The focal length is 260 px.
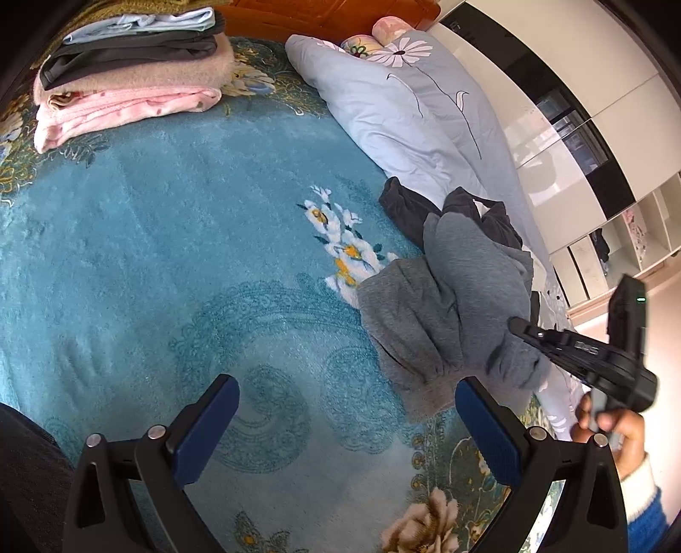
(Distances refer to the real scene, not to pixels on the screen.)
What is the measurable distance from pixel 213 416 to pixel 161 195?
0.814ft

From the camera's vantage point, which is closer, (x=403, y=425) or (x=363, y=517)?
(x=363, y=517)

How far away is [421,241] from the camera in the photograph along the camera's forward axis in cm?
41.9

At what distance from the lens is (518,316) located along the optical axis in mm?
249

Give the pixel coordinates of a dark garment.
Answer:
[404,204]

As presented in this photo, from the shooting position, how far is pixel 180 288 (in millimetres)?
199

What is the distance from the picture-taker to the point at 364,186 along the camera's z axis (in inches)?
16.21

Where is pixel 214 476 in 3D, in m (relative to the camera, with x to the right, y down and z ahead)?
(-0.099, 0.138, 0.152)

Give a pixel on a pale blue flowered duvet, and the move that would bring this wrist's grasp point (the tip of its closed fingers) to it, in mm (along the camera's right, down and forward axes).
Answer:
(417,111), offset (160, -433, 309)

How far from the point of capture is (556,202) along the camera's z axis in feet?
3.463

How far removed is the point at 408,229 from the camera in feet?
1.344

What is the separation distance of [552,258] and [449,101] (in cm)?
120.1

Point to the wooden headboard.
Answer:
(323, 16)

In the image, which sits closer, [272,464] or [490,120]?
[272,464]

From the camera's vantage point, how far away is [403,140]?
0.456 metres

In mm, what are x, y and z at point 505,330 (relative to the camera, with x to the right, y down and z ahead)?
(187, 36, 258)

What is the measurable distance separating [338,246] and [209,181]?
178 millimetres

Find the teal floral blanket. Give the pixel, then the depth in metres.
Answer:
(170, 255), 0.203 metres

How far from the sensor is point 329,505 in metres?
0.187

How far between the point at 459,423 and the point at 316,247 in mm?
305

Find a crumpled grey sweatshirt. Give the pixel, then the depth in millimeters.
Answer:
(447, 306), 302 millimeters

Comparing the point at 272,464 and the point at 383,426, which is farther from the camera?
the point at 383,426
